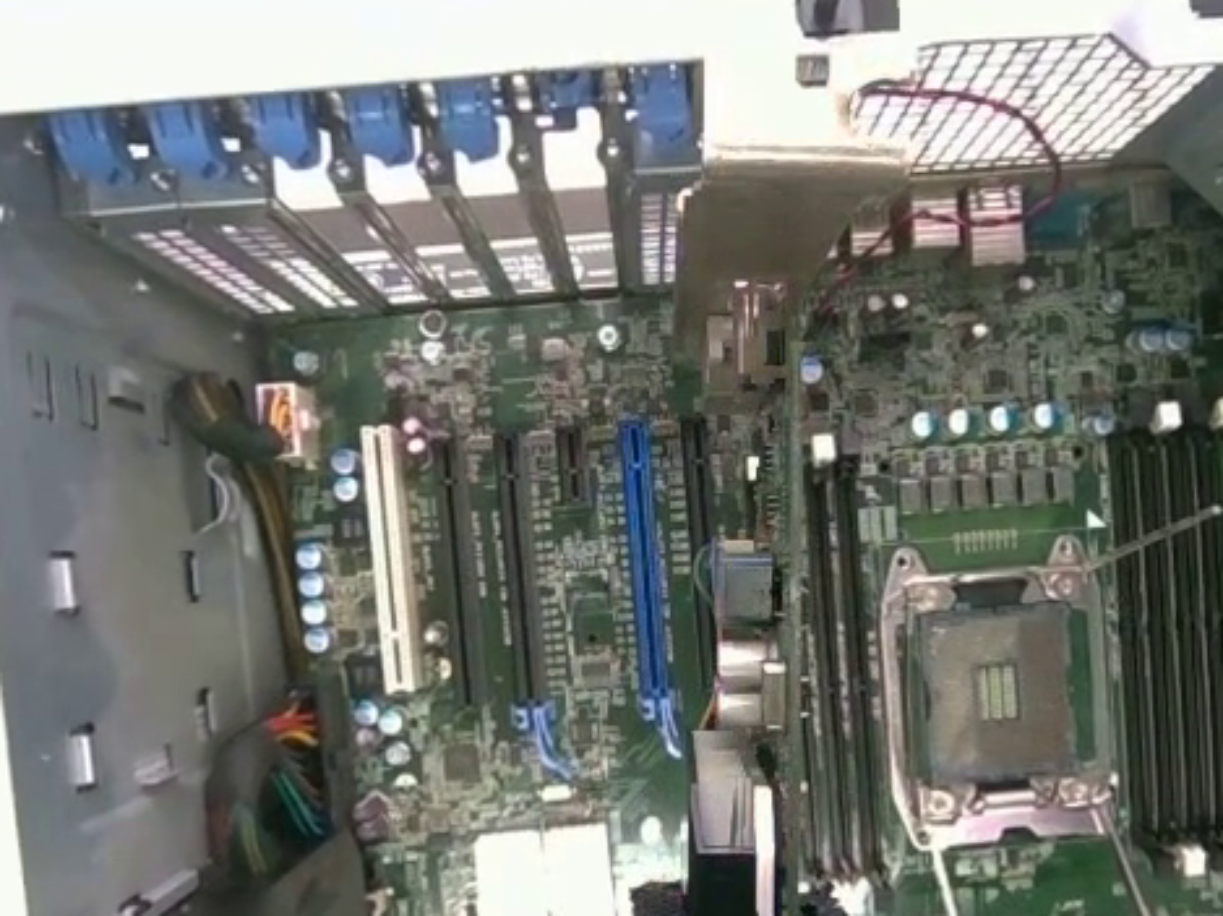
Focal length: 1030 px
<question>I need the width of the CPU socket at (994,664).</question>
<answer>Approximately 7.6 centimetres.</answer>
<question>Tell me the distance between the CPU socket at (994,664) and the motherboard at (979,515).</question>
<answer>Approximately 5.1 centimetres.</answer>
